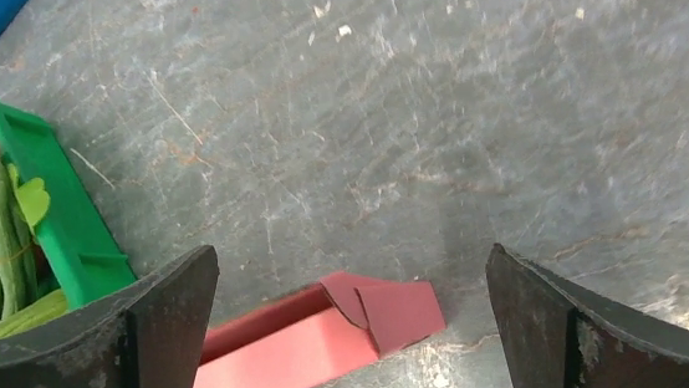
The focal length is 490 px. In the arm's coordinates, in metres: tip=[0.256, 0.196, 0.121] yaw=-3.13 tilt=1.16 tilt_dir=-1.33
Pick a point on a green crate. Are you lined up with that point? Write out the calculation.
Green crate: at (90, 267)
Where the gripper would land, going straight down: (449, 277)
Offset right in the image ≈ -0.217 m
Offset up in the image ≈ 0.012 m
Image right, in the arm's axes = (cos(yaw), sin(yaw)) = (cos(-3.13), sin(-3.13)) = (-1.000, -0.012)
Image up, in the arm's axes = (-sin(yaw), cos(yaw)) = (0.012, -1.000)
Move = offset right × image right + offset up × image up = -0.217 × (-1.000, -0.012) + 0.012 × (0.012, -1.000) = (0.217, -0.009) m
Target = tip + move = (0.256, 0.196) + (0.217, -0.009) = (0.473, 0.187) m
Distance to move = √(0.217² + (-0.009)²) = 0.217 m
Lined up (within 0.02 m)? 0.217 ≥ 0.02, so no
